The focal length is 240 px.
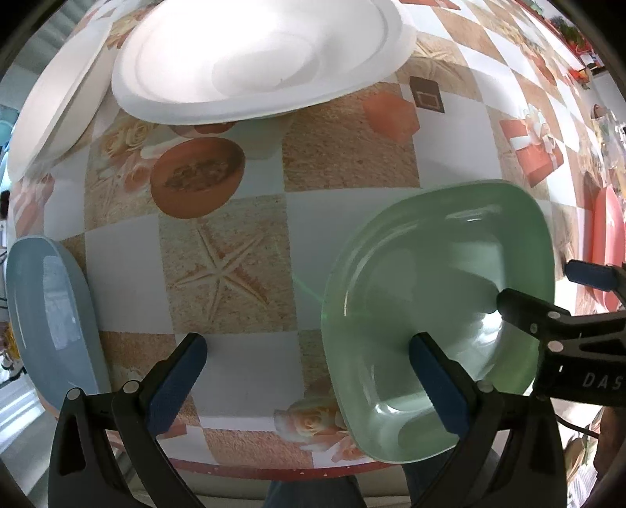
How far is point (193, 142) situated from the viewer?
10.1 cm

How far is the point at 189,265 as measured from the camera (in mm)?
106

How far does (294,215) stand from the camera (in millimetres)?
106

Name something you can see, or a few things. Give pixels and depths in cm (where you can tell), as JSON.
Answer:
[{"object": "large white plate", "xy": [258, 58]}, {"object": "blue plate", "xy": [47, 312]}, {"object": "green bowl", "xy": [438, 281], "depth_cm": 11.1}, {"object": "white bowl", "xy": [54, 102]}]

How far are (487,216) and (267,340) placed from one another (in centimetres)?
13.6

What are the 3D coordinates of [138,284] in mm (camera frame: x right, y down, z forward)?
(-92, 11, 105)

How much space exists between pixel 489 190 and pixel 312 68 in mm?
117

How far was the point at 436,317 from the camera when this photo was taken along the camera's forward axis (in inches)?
4.44

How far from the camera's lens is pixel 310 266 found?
0.108 metres

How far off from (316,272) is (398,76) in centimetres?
12.2

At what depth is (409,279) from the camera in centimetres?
11.0

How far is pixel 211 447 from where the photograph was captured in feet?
0.375

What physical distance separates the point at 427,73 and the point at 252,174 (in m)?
0.125

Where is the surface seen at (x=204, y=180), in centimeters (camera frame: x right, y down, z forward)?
(-5.0, -4.0, 10.3)

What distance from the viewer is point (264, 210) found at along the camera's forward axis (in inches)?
4.15
